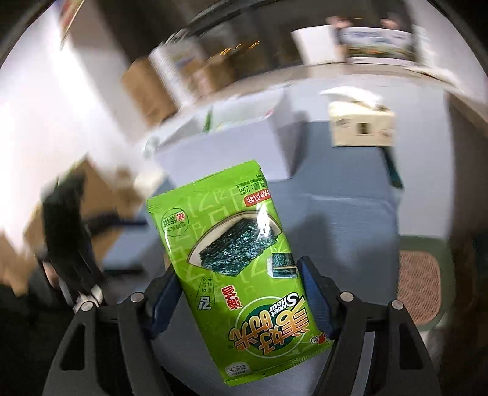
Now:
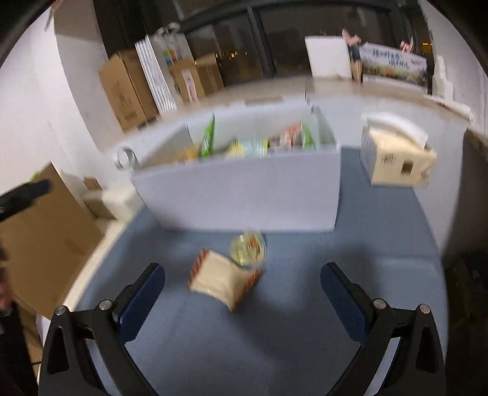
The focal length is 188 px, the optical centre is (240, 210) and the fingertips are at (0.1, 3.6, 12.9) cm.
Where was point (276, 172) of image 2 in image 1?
[237, 138]
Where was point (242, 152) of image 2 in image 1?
[221, 128]
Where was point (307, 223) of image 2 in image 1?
[264, 174]
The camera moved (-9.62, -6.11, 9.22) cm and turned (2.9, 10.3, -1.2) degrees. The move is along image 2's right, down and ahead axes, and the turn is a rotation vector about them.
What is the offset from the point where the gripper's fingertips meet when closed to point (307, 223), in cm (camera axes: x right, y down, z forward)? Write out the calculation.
Same point in image 1: (264, 174)
Lens distortion: small
Without the rotation = (264, 174) rotated by (-2.9, -10.3, 1.2) degrees = (231, 184)
Disparity in x = 231 − 307 = -76 px
Pixels from centre = 231 − 240 = -9 px
Depth = (focal length × move right − pixels from centre × move ahead) ÷ disparity = (188 × (-9.62) − (-9) × 9.22) ÷ (-76) = (-1808.56 − (-82.98)) ÷ (-76) = -1725.58 ÷ (-76) = 22.7 cm
Right of the camera ≈ 8.5 cm
Down from the camera ≈ 1.6 cm
Offset = (right, down, depth) − fingertips = (8.5, 1.6, 22.7) − (0.1, 3.6, 12.9) = (8.4, -2.0, 9.8) cm
Would the fingertips close on that exact spot? no
